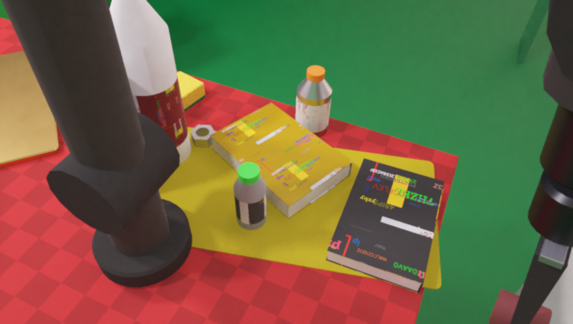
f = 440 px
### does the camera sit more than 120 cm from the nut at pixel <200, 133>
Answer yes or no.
no

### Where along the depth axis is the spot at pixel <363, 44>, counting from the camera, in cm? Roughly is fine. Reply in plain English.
Maybe 266 cm.

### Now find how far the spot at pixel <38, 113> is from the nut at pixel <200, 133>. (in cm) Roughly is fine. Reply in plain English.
Approximately 31 cm.

